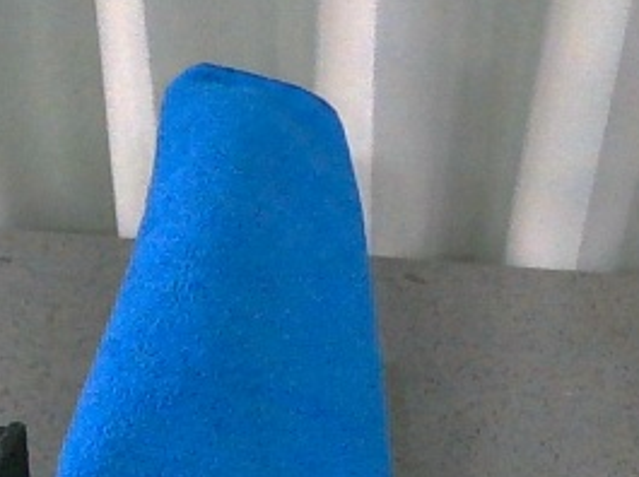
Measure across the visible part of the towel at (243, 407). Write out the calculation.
Physical size: about 11.0 cm
Opposite edges: (78, 407), (387, 407)
Size in pixels = 387 - 78 = 309 px
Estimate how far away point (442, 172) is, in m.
0.669
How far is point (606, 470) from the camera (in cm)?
49.9
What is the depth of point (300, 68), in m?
0.643
